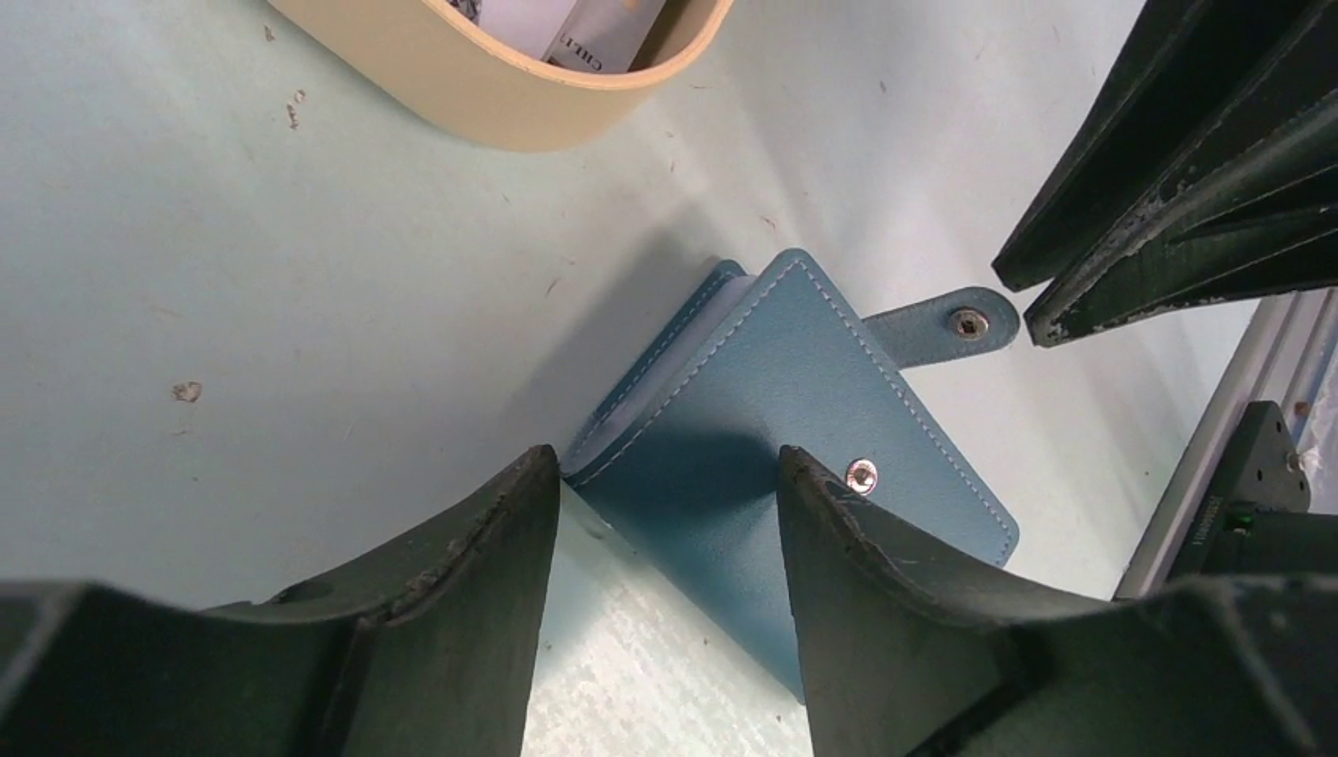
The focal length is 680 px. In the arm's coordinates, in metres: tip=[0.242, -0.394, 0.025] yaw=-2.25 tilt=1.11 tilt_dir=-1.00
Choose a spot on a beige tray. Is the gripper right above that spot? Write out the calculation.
Beige tray: pixel (508, 101)
Going straight down, the gripper lands at: (665, 461)
Offset right in the image ≈ -0.042 m
Offset up in the image ≈ 0.065 m
Image right, in the arm's axes = (cos(yaw), sin(yaw)) = (cos(-2.25), sin(-2.25)) = (-0.628, -0.778)
Image up, in the arm's axes = (-sin(yaw), cos(yaw)) = (0.778, -0.628)
Move = offset right · image right + offset up · image up = -0.042 · (-0.628, -0.778) + 0.065 · (0.778, -0.628) = (0.077, -0.008) m
New position = tip + move = (0.242, -0.394) + (0.077, -0.008) = (0.319, -0.402) m
Length of the move = √(0.077² + (-0.008)²) = 0.077 m
Lined up (within 0.02 m)? 0.077 ≥ 0.02, so no
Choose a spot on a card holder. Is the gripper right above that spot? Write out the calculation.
Card holder: pixel (764, 374)
Going straight down, the gripper lands at: (665, 461)
Offset right in the image ≈ 0.017 m
Offset up in the image ≈ 0.019 m
Image right, in the arm's axes = (cos(yaw), sin(yaw)) = (cos(-2.25), sin(-2.25)) = (-0.628, -0.778)
Image up, in the arm's axes = (-sin(yaw), cos(yaw)) = (0.778, -0.628)
Move = offset right · image right + offset up · image up = 0.017 · (-0.628, -0.778) + 0.019 · (0.778, -0.628) = (0.004, -0.025) m
New position = tip + move = (0.242, -0.394) + (0.004, -0.025) = (0.246, -0.419) m
Length of the move = √(0.004² + (-0.025)²) = 0.025 m
Lined up (within 0.02 m)? 0.025 ≥ 0.02, so no
